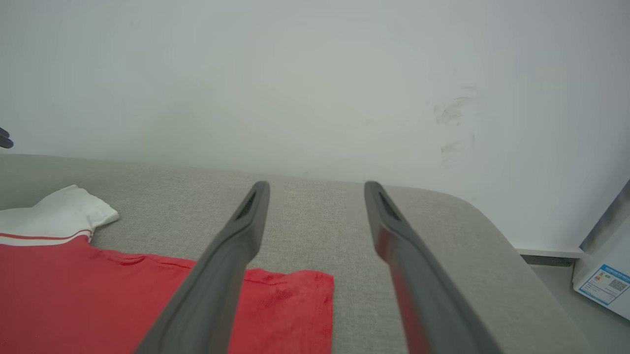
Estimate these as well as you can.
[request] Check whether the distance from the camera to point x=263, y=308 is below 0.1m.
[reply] No.
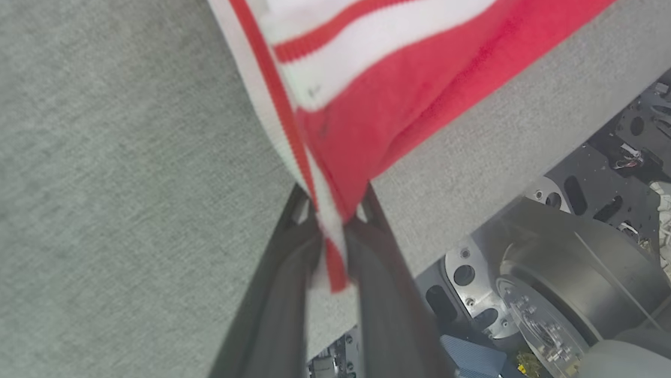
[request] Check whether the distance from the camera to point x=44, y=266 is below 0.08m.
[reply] No.
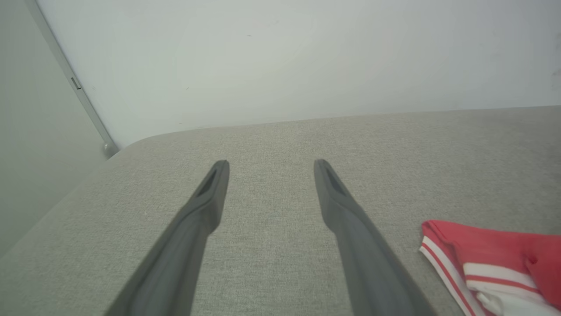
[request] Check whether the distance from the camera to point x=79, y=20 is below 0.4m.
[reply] No.
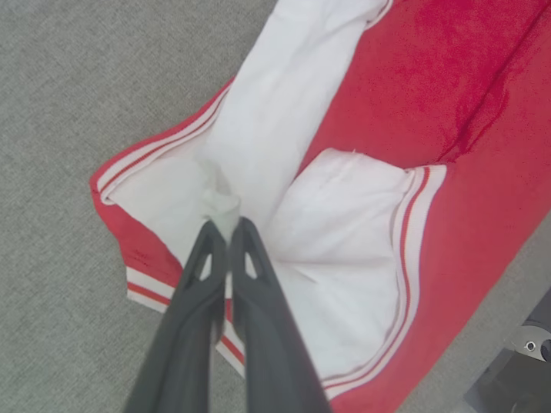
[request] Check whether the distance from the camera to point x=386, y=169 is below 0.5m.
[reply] Yes.
